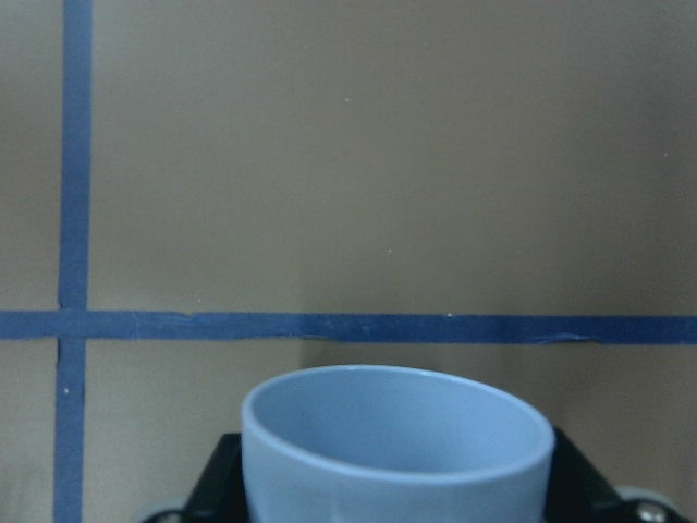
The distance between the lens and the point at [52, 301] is 7.1in.
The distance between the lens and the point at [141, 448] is 7.1in.
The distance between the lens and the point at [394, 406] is 6.4in.
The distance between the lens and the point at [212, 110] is 7.2in.
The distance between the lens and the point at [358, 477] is 4.4in.
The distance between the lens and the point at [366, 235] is 7.1in.
